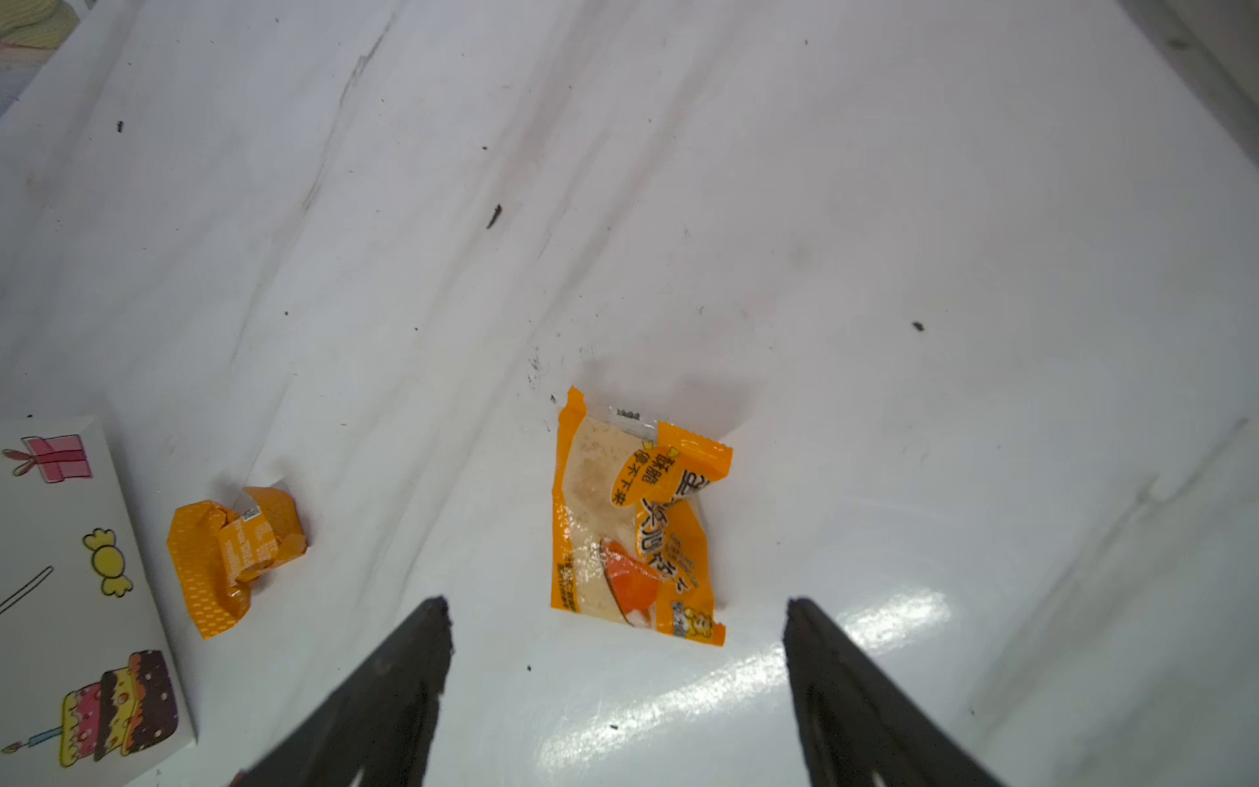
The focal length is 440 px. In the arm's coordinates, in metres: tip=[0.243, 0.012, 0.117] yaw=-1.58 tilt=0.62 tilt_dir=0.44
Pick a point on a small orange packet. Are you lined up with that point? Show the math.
Small orange packet: at (627, 534)
Where the gripper would land, going straight down: (672, 524)
Offset right in the picture ≈ -0.015 m
Offset up in the picture ≈ -0.001 m
Picture right, in the arm's axes = (cos(yaw), sin(yaw)) = (cos(-1.58), sin(-1.58)) = (-0.009, -1.000)
Picture up, in the arm's axes = (-sin(yaw), cos(yaw)) = (1.000, -0.009)
Move = offset right · picture right + offset up · picture up = -0.015 · (-0.009, -1.000) + (-0.001) · (1.000, -0.009) = (-0.001, 0.015) m
Target = tip + move = (0.243, 0.012) + (-0.001, 0.015) = (0.242, 0.027) m
Length of the move = √((-0.001)² + 0.015²) = 0.015 m
Lined up (within 0.02 m)? 0.015 < 0.02, so yes
